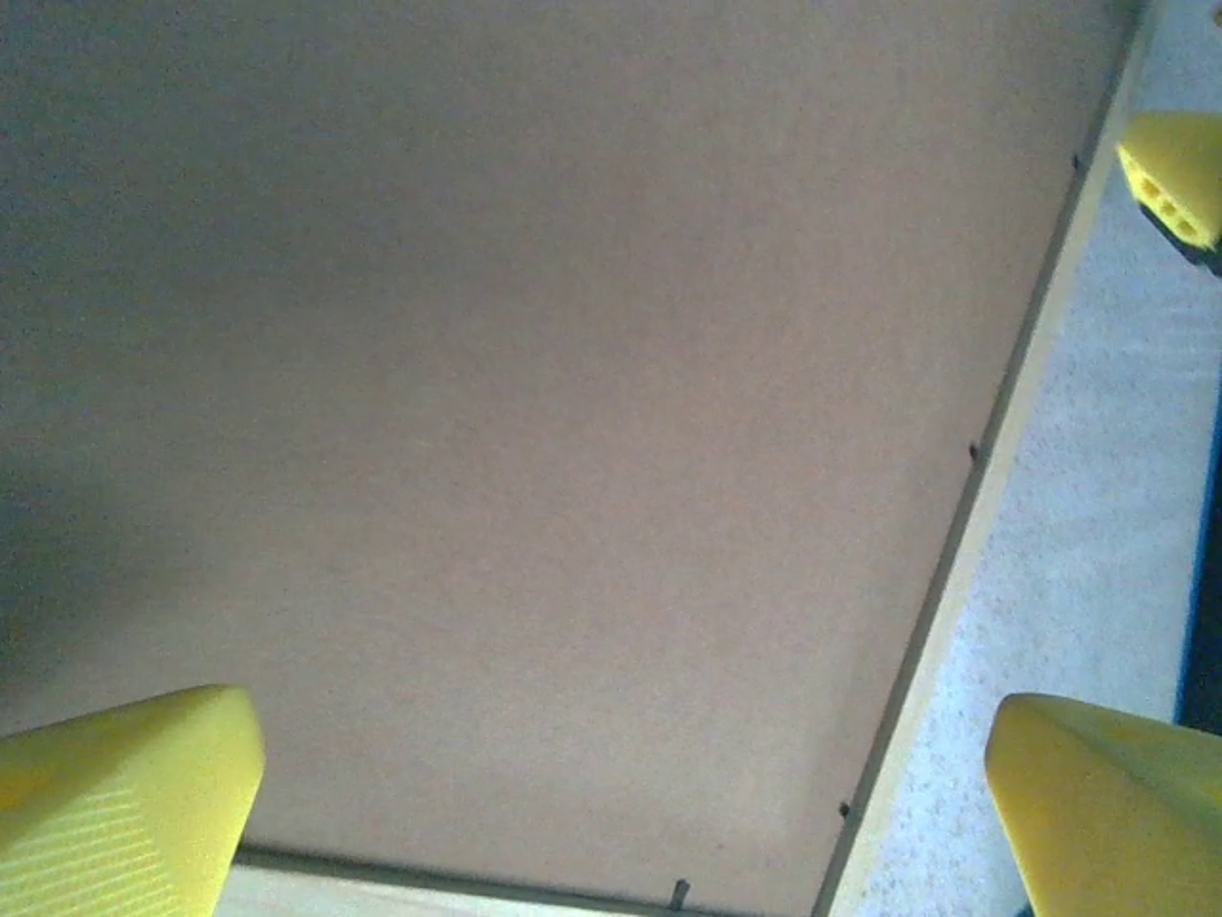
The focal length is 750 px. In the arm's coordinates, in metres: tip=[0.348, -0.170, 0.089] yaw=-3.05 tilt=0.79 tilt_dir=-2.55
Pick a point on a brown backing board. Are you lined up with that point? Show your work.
Brown backing board: pixel (503, 381)
Going straight down, the gripper lands at: (370, 589)
Offset right in the picture ≈ 0.031 m
Offset up in the picture ≈ 0.042 m
Picture right, in the arm's axes = (cos(yaw), sin(yaw)) = (cos(-3.05), sin(-3.05)) = (-0.996, -0.091)
Picture up, in the arm's axes = (-sin(yaw), cos(yaw)) = (0.091, -0.996)
Move = offset right · picture right + offset up · picture up = 0.031 · (-0.996, -0.091) + 0.042 · (0.091, -0.996) = (-0.027, -0.045) m
Goal = tip + move = (0.348, -0.170) + (-0.027, -0.045) = (0.321, -0.215) m
Distance to move = √((-0.027)² + (-0.045)²) = 0.052 m
Lined up (within 0.02 m)? 0.052 ≥ 0.02, so no
